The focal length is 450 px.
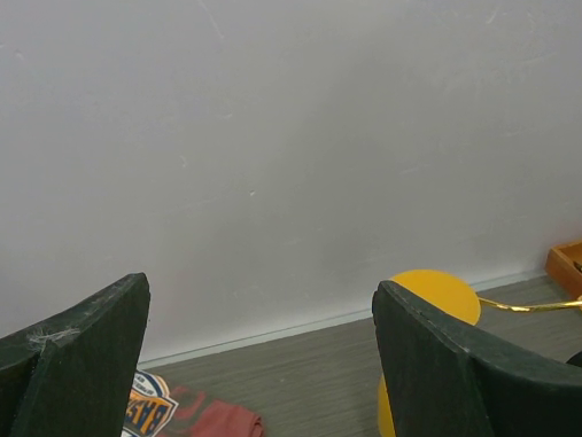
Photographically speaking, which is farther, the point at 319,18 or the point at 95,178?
the point at 95,178

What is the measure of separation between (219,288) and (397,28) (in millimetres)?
385

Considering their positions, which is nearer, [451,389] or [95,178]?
[451,389]

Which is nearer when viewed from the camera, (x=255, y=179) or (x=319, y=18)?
(x=319, y=18)

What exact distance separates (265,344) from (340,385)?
0.416 ft

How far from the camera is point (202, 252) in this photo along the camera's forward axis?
1.892 ft

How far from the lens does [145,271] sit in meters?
0.575

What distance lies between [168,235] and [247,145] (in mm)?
153

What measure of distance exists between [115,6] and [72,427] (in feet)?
1.363

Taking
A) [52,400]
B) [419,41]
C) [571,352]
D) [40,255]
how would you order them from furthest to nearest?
[571,352] → [40,255] → [419,41] → [52,400]

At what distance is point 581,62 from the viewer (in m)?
0.533

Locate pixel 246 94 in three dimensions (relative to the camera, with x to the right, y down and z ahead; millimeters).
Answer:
(-48, -130, 477)

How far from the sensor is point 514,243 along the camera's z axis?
676 mm

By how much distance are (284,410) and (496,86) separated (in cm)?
46.2

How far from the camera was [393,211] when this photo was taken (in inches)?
23.63

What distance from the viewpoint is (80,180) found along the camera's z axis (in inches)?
19.35

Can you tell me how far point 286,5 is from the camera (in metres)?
0.438

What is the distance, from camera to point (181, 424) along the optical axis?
53.7 centimetres

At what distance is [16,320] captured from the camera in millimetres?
579

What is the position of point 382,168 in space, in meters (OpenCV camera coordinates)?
(0.112, -0.061, 0.560)

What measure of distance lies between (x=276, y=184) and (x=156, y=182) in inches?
5.50

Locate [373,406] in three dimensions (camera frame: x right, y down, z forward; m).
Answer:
(0.101, 0.231, 0.549)

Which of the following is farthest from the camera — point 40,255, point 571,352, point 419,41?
point 571,352
